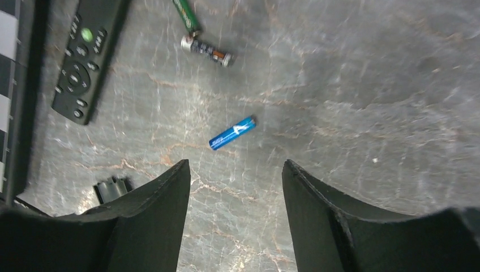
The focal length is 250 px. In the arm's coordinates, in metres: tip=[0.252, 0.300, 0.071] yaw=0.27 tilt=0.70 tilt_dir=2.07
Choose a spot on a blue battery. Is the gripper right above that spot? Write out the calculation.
Blue battery: pixel (247, 124)
Where the gripper would land: (250, 141)
Error right in the image ~ -0.001 m
Error up in the image ~ 0.016 m
Image right, in the arm's axes = (cos(yaw), sin(yaw)) = (cos(0.27), sin(0.27)) = (0.964, 0.267)
Image up, in the arm's axes = (-sin(yaw), cos(yaw)) = (-0.267, 0.964)
Move = error right * image right + error up * image up = -0.001 * (0.964, 0.267) + 0.016 * (-0.267, 0.964) = (-0.005, 0.015) m
Goal = tip + move = (0.252, 0.300) + (-0.005, 0.015) = (0.247, 0.315) m
Length of the move = sqrt((-0.005)**2 + 0.015**2) = 0.016 m
Lined up (within 0.02 m)? 0.016 < 0.02, so yes
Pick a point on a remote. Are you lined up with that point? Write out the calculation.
Remote: pixel (99, 18)
Where the gripper would land: (250, 141)
Error right in the image ~ -0.122 m
Error up in the image ~ 0.101 m
Image right, in the arm's axes = (cos(yaw), sin(yaw)) = (cos(0.27), sin(0.27)) = (0.964, 0.267)
Image up, in the arm's axes = (-sin(yaw), cos(yaw)) = (-0.267, 0.964)
Move = error right * image right + error up * image up = -0.122 * (0.964, 0.267) + 0.101 * (-0.267, 0.964) = (-0.145, 0.065) m
Goal = tip + move = (0.252, 0.300) + (-0.145, 0.065) = (0.107, 0.365) m
Length of the move = sqrt((-0.145)**2 + 0.065**2) = 0.159 m
Lined up (within 0.02 m)? 0.159 >= 0.02, so no
